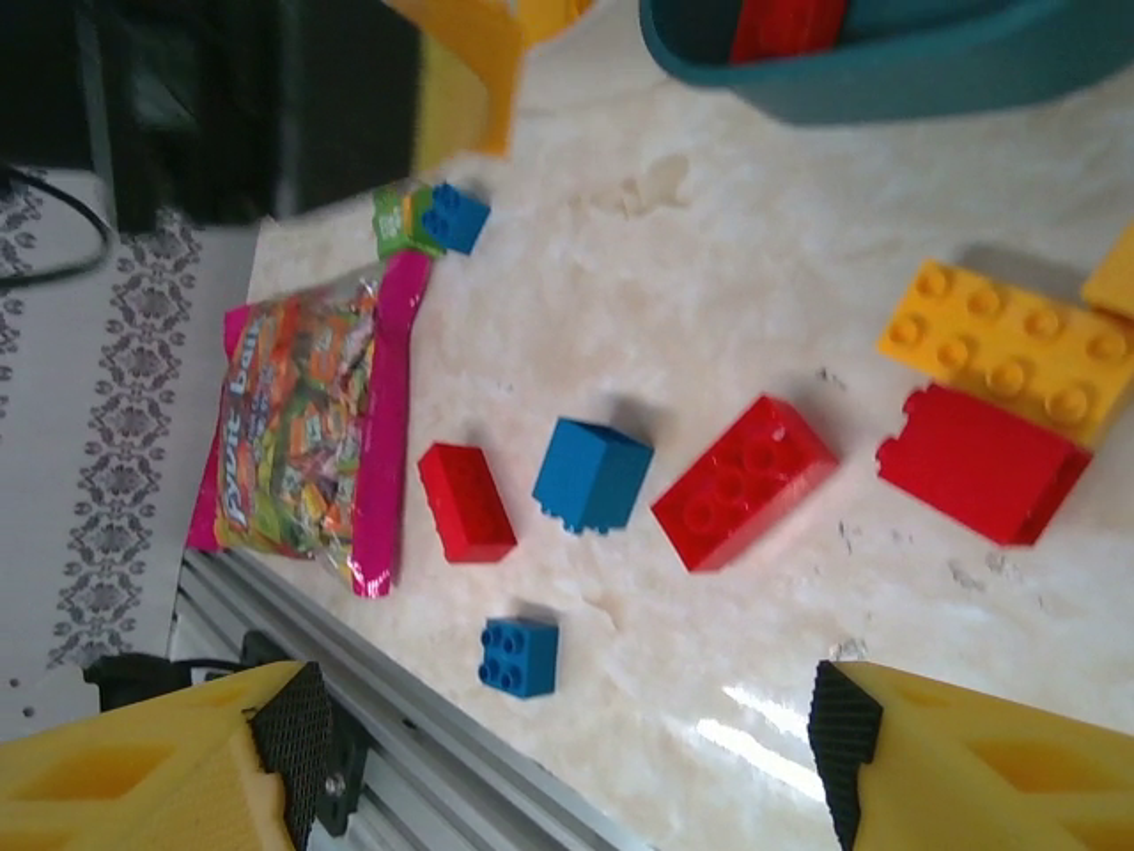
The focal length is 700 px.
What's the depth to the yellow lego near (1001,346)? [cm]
About 19.3 cm.

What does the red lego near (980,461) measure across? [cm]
3.1 cm wide.

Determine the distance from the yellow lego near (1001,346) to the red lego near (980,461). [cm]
Around 3.5 cm.

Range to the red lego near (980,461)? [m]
Somewhere near 0.183 m.

